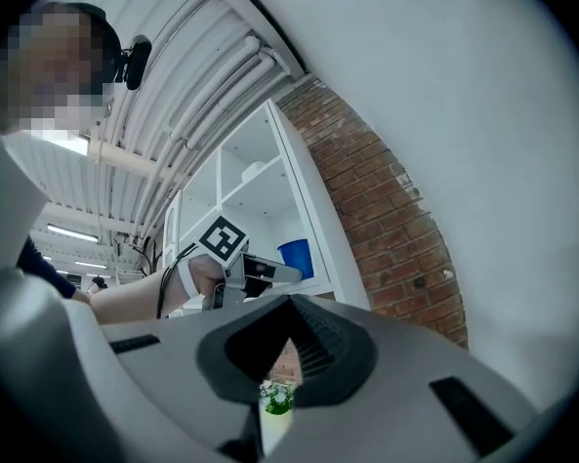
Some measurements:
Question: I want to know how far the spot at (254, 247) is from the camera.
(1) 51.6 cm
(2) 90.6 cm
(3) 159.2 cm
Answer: 1

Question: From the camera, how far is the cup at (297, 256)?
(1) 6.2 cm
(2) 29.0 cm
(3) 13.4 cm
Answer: 2

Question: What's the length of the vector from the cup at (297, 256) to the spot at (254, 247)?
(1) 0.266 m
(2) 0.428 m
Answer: 1

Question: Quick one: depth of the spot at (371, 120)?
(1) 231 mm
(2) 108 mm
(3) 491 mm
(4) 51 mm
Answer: 3

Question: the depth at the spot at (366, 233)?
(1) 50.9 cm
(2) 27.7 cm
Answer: 1

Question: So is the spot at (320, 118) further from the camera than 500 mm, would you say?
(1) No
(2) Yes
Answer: 2

